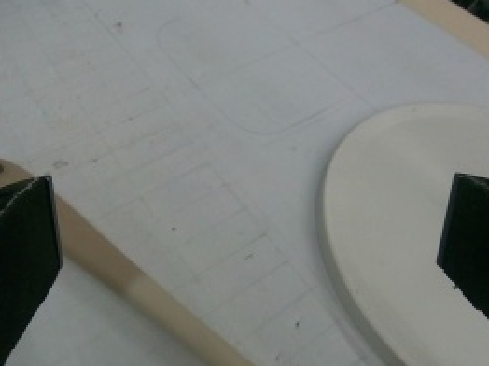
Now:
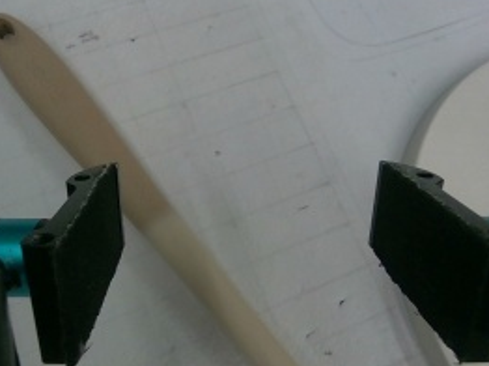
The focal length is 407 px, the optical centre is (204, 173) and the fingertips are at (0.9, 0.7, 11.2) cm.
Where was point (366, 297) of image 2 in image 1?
[316, 316]
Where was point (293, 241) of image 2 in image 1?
[248, 284]
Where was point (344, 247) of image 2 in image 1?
[288, 280]
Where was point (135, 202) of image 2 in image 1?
[110, 272]
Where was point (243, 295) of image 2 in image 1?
[216, 335]
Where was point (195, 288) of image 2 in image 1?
[174, 334]
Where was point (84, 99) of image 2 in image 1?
[63, 205]
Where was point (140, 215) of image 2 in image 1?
[117, 282]
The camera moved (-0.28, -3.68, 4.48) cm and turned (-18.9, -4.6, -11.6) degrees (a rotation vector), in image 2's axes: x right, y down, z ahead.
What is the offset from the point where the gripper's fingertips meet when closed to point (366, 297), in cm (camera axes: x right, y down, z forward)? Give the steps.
Match in image 1: (316, 316)
Lens distortion: small
With the camera's turn undone = (316, 316) rotated by (18.9, 4.6, 11.6) degrees = (327, 200)
Shift in y = 200 − 297 = -97 px
Pixels from centre = 200 − 173 = 27 px
Depth = (focal length × move down − pixels from centre × move ahead) / shift = (407 × (-3.68) − 27 × 4.48) / (-97) = (-1497.76 − 120.96) / (-97) = -1618.72 / (-97) = 16.7 cm
Right of the camera = (x − centre x) × depth / focal length = (366 − 204) × 16.7 / 407 = 6.6 cm
Down from the camera = (y − centre y) × depth / focal length = (297 − 173) × 16.7 / 407 = 5.1 cm
From the fingertips = (right, down, depth) − fingertips = (6.6, 5.1, 16.7) − (0.9, 0.7, 11.2) = (5.7, 4.4, 5.5) cm
Between the fingers? no
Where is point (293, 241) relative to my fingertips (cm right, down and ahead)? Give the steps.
Match in image 1: (248, 284)
Lens distortion: small
With the camera's turn undone = (248, 284) rotated by (18.9, 4.6, 11.6) degrees = (270, 158)
Shift in y = 158 − 241 = -83 px
Pixels from centre = 158 − 173 = -15 px
Depth = (focal length × move down − pixels from centre × move ahead) / shift = (407 × (-3.68) − (-15) × 4.48) / (-83) = (-1497.76 − (-67.2)) / (-83) = -1430.56 / (-83) = 17.2 cm
Right of the camera = (x − centre x) × depth / focal length = (293 − 204) × 17.2 / 407 = 3.8 cm
Down from the camera = (y − centre y) × depth / focal length = (241 − 173) × 17.2 / 407 = 2.9 cm
From the fingertips = (right, down, depth) − fingertips = (3.8, 2.9, 17.2) − (0.9, 0.7, 11.2) = (2.9, 2.2, 6.0) cm
Between the fingers? no
